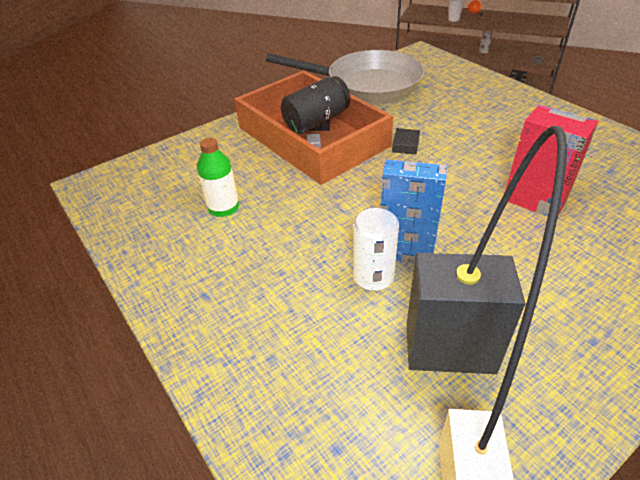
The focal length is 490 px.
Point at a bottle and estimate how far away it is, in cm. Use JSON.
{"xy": [217, 179], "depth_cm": 85.8}
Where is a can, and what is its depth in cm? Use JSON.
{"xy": [375, 248], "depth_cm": 70.2}
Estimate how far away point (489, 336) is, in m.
0.598
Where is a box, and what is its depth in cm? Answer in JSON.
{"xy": [414, 204], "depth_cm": 72.6}
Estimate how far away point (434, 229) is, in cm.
75.1
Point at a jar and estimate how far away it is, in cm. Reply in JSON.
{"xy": [315, 104], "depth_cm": 97.2}
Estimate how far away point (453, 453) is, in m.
0.499
